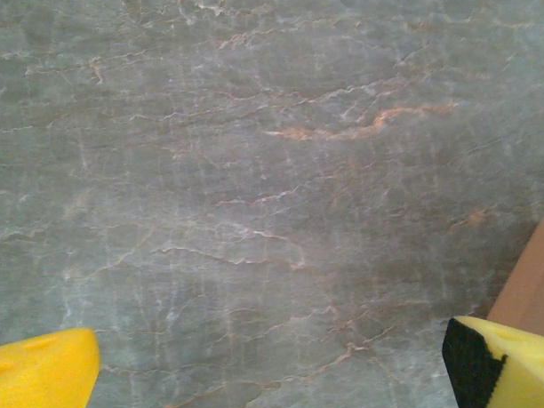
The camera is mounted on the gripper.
The estimated depth of the surface at x=149, y=95 from the camera is 0.259 meters.
The estimated depth of the surface at x=158, y=258 from the camera is 0.231 meters.
The estimated depth of the surface at x=418, y=207 from the camera is 0.283 meters.
